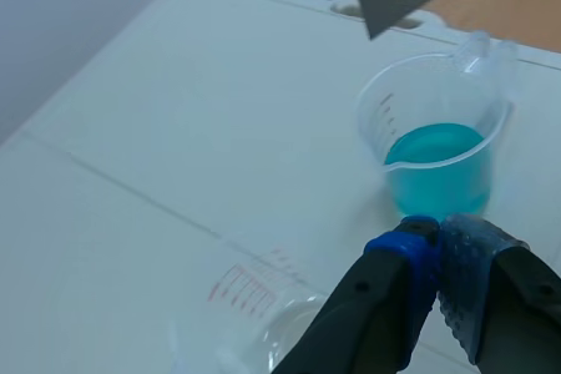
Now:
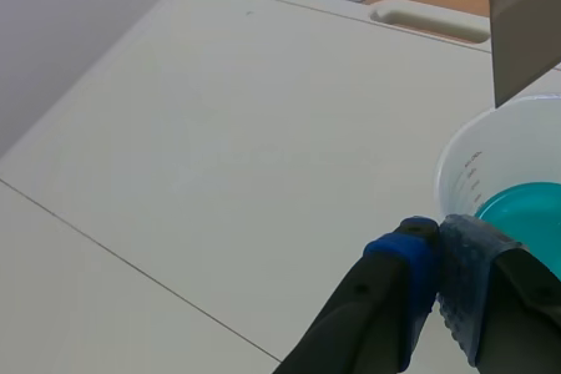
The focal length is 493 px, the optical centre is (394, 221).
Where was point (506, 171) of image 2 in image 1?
[417, 113]
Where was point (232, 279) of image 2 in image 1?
[219, 200]
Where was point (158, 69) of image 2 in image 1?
[160, 50]
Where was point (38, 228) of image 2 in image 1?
[65, 170]
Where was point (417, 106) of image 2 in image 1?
[362, 76]
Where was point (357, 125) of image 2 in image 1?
[317, 90]
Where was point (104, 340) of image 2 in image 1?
[121, 246]
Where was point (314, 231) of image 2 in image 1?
[282, 165]
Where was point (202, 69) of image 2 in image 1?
[196, 50]
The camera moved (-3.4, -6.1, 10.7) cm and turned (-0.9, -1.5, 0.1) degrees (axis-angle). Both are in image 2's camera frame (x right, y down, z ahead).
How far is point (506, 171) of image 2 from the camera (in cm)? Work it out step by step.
In image 1: (417, 113)
Lens distortion: small
Corrected for the turn = (417, 113) rotated by (0.9, 1.5, -0.1) degrees = (430, 105)
Parallax in x = 430 − 506 = -76 px
Pixels from centre = 430 − 394 = 36 px
Depth = (focal length × move right − pixels from centre × move ahead) / parallax = (493 × (-3.4) − 36 × 10.7) / (-76) = (-1676.2 − 385.2) / (-76) = -2061.4 / (-76) = 27.1 cm
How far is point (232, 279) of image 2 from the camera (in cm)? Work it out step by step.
In image 1: (219, 200)
Lens distortion: small
Corrected for the turn = (219, 200) rotated by (0.9, 1.5, -0.1) degrees = (233, 193)
Parallax in y = 193 − 279 = -86 px
Pixels from centre = 193 − 221 = -28 px
Depth = (focal length × move down − pixels from centre × move ahead) / parallax = (493 × (-6.1) − (-28) × 10.7) / (-86) = (-3007.3 − (-299.6)) / (-86) = -2707.7 / (-86) = 31.5 cm
